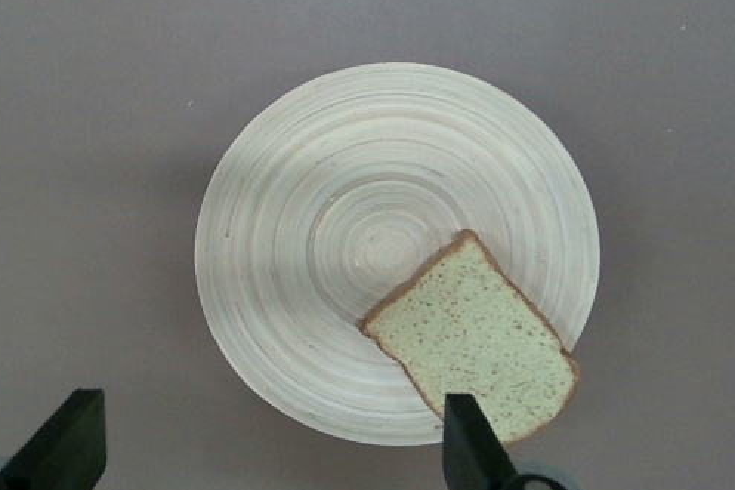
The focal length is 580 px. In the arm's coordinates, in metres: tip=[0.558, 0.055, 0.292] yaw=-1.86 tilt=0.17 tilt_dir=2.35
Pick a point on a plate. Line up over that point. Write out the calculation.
Plate: pixel (360, 172)
Where the gripper would land: (330, 182)
Error right in the picture: about 0.023 m
Error up in the picture: about 0.007 m
Picture right, in the arm's axes = (cos(yaw), sin(yaw)) = (cos(-1.86), sin(-1.86)) = (-0.285, -0.958)
Picture up, in the arm's axes = (-sin(yaw), cos(yaw)) = (0.958, -0.285)
Move = error right * picture right + error up * picture up = 0.023 * (-0.285, -0.958) + 0.007 * (0.958, -0.285) = (0.000, -0.024) m
Target = tip + move = (0.558, 0.055) + (0.000, -0.024) = (0.558, 0.031) m
Length of the move = sqrt(0.000^2 + (-0.024)^2) = 0.024 m
Lined up before the move (within 0.02 m)? 0.024 >= 0.02, so no
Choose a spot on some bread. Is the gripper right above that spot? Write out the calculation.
Bread: pixel (462, 329)
Where the gripper would land: (330, 182)
Error right in the picture: about 0.100 m
Error up in the picture: about -0.107 m
Picture right, in the arm's axes = (cos(yaw), sin(yaw)) = (cos(-1.86), sin(-1.86)) = (-0.285, -0.958)
Picture up, in the arm's axes = (-sin(yaw), cos(yaw)) = (0.958, -0.285)
Move = error right * picture right + error up * picture up = 0.100 * (-0.285, -0.958) + (-0.107) * (0.958, -0.285) = (-0.131, -0.065) m
Target = tip + move = (0.558, 0.055) + (-0.131, -0.065) = (0.427, -0.010) m
Length of the move = sqrt((-0.131)^2 + (-0.065)^2) = 0.146 m
Lined up (within 0.02 m)? 0.146 >= 0.02, so no
